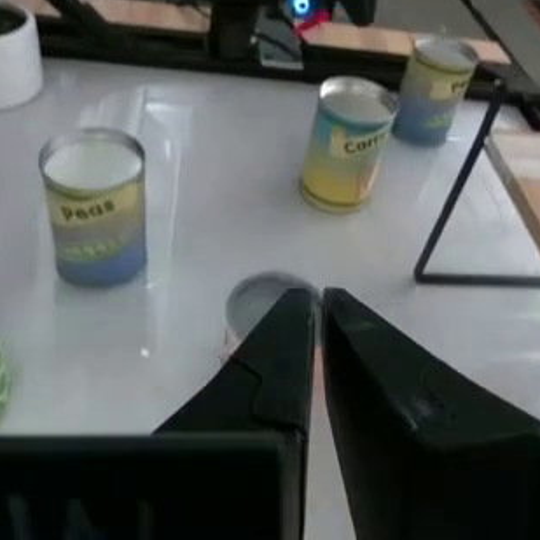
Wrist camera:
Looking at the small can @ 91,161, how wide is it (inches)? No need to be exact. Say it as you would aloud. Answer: two inches
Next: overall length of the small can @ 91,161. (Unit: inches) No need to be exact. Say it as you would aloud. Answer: four inches
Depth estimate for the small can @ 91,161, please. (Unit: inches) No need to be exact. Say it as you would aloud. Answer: fourteen inches
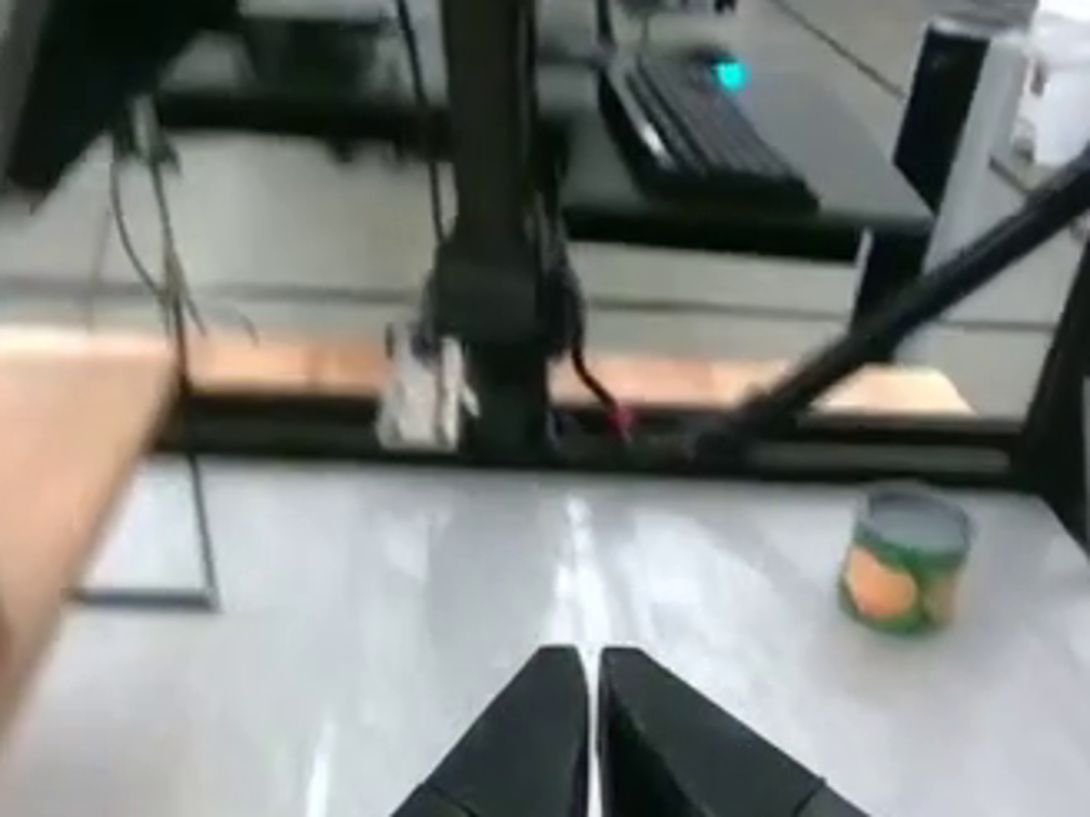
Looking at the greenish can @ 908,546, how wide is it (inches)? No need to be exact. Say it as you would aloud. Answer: two inches
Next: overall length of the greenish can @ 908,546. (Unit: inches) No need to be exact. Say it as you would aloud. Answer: three inches
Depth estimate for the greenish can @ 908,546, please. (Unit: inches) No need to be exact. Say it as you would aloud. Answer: twenty-two inches
